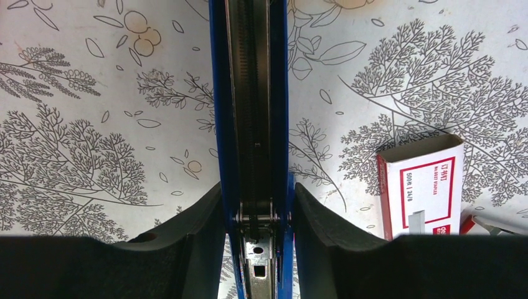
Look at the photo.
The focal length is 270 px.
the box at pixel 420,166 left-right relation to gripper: Right
